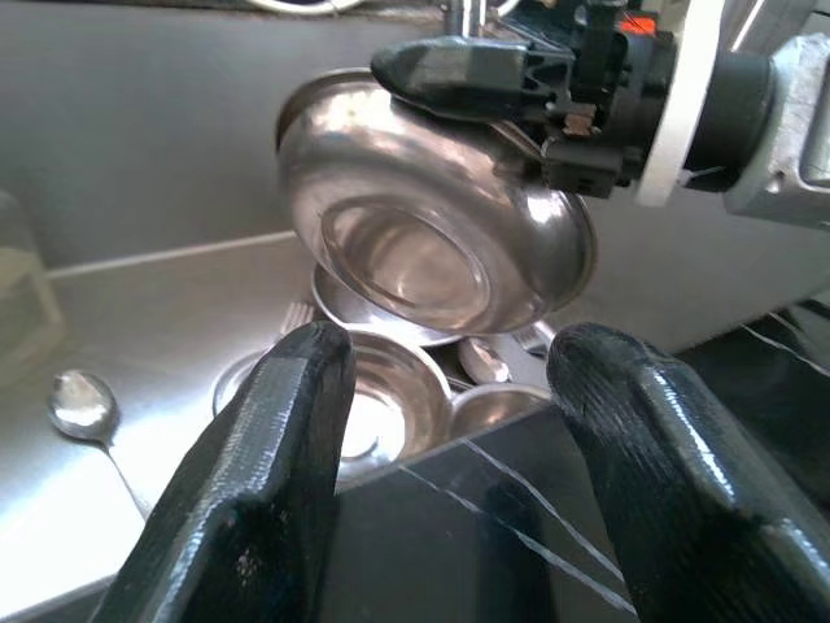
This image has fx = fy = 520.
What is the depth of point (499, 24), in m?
0.462
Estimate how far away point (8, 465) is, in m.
0.330
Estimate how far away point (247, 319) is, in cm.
45.6
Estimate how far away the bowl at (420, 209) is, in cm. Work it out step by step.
Physical size ≈ 16.3 cm
Endpoints: (278, 147), (585, 282)
Size in pixels = √((585 - 278)² + (282 - 147)²) = 335 px
Distance = focal length · physical size / size in pixels = 520 · 16.3 / 335 = 25.3 cm
